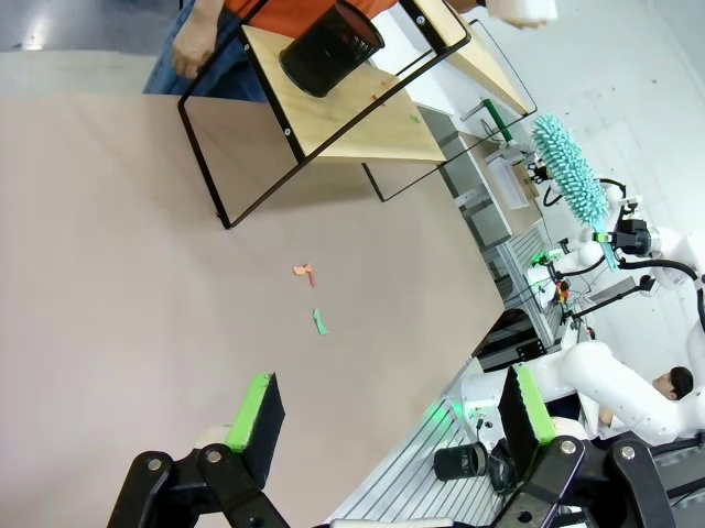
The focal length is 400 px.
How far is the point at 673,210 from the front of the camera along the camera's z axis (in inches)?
117.49

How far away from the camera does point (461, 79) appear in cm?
229.8

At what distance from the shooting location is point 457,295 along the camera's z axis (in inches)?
35.26

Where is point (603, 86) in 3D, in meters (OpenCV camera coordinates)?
(2.483, -1.822, 3.101)

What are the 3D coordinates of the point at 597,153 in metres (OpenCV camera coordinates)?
(2.412, -1.148, 3.294)

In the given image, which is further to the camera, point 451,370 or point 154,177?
point 451,370

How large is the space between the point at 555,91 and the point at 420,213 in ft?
11.590

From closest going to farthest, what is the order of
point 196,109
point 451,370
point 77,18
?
point 196,109 → point 451,370 → point 77,18

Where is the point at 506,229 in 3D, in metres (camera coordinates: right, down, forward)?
(0.788, -0.209, 1.939)

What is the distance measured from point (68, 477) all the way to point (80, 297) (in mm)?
169

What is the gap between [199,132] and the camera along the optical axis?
1.694ft

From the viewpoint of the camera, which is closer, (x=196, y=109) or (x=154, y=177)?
(x=154, y=177)

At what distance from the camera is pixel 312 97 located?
446 millimetres

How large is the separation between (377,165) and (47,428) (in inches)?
30.45

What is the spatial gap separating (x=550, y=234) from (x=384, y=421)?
11.863 ft

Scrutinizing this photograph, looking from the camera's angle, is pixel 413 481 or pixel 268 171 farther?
pixel 413 481

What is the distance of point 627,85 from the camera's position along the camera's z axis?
9.730 ft

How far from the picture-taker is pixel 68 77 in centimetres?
114.3

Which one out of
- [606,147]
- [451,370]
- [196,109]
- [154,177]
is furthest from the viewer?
[606,147]

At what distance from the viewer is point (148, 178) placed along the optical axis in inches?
16.69

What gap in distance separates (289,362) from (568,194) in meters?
0.718

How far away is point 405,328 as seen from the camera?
691mm

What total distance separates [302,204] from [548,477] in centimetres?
57.6
